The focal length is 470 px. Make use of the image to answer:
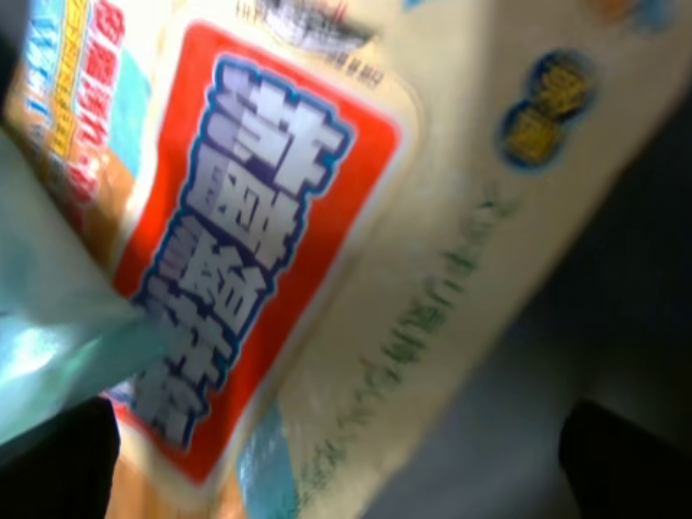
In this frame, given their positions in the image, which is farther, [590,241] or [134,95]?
[590,241]

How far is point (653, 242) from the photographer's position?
0.108 metres

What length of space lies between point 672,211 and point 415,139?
2.65 inches

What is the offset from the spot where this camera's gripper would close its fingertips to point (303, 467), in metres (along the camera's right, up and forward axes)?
(-0.006, -0.009, 0.000)

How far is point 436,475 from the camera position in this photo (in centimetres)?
13.2

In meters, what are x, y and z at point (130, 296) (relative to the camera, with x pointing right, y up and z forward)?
(-0.046, -0.008, 0.098)

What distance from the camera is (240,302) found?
0.296ft

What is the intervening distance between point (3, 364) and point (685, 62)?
0.131 meters

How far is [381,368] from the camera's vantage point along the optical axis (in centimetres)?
9.0

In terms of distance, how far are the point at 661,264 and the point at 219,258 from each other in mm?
99

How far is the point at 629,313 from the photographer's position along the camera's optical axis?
114 millimetres

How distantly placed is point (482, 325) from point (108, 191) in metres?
0.081

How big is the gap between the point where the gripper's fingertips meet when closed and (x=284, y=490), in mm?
18

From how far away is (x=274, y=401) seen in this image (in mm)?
92

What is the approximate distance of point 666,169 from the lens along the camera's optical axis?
0.102m

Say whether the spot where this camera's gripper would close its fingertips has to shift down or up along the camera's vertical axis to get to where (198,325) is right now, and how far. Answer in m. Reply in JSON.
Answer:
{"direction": "up", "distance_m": 0.021}

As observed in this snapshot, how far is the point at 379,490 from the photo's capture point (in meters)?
0.102

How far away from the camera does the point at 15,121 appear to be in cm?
10.5

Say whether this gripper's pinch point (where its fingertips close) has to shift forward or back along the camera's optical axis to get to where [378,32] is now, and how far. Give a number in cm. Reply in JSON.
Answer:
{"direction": "back", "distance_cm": 2.0}

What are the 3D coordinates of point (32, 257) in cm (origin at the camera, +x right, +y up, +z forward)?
(-5.9, 0.0, 8.7)

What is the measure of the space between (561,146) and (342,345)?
52 mm

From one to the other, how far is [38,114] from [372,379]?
0.303 feet

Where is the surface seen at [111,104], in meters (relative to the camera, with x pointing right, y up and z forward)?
(-0.047, 0.031, 0.092)

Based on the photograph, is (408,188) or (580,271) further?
(580,271)
